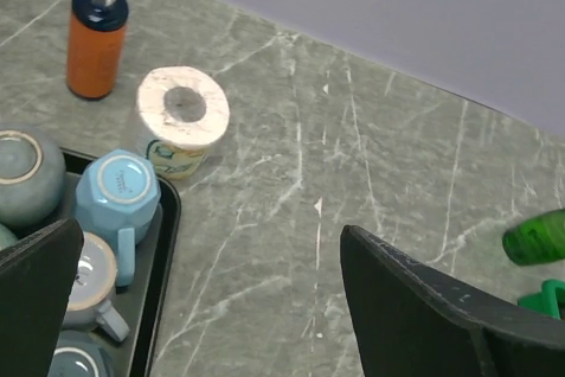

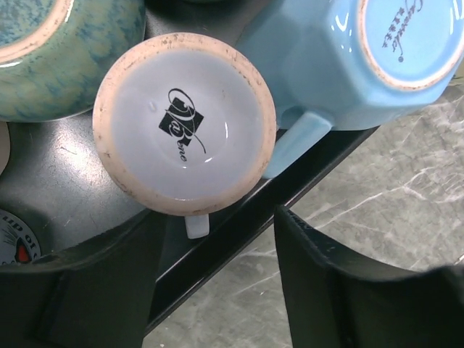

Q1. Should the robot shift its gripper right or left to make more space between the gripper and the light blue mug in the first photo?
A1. Right.

